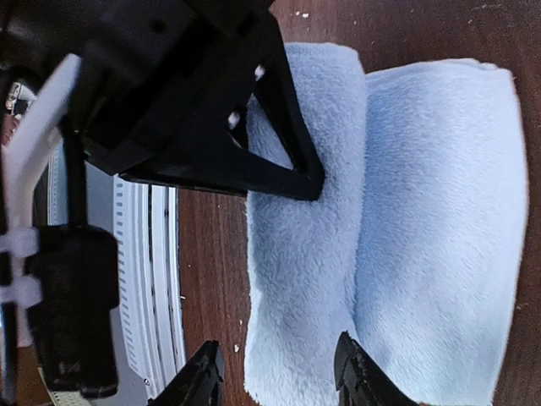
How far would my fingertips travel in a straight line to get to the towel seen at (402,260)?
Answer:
7.2 centimetres away.
